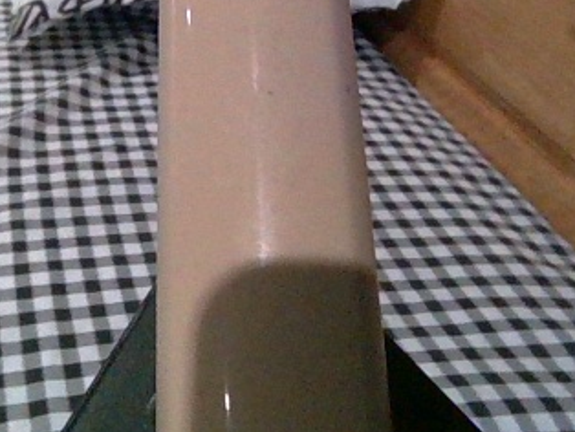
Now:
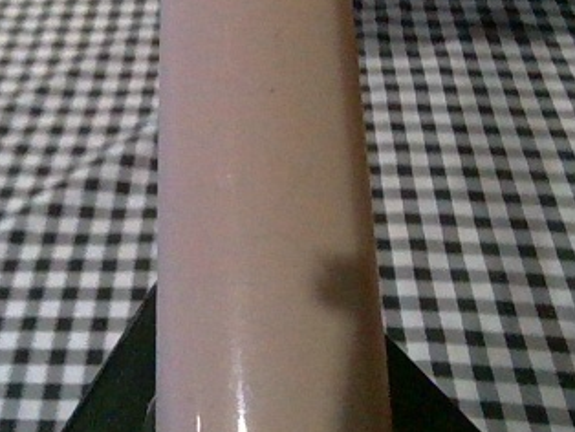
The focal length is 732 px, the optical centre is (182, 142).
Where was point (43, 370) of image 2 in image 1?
out of view
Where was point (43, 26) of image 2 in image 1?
out of view
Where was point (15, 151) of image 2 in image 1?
out of view
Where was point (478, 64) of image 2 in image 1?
hidden
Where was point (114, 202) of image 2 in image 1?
out of view
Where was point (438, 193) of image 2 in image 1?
hidden
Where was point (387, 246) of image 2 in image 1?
hidden
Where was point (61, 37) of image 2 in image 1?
out of view
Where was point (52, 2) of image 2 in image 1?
out of view
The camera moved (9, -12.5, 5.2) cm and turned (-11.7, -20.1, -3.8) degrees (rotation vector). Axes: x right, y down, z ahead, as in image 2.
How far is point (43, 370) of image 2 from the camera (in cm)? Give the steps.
In image 1: out of view, so can't triangulate
Estimated depth ≈ 40.8 cm
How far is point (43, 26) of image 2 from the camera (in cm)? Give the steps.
In image 1: out of view, so can't triangulate
Estimated depth ≈ 63.8 cm
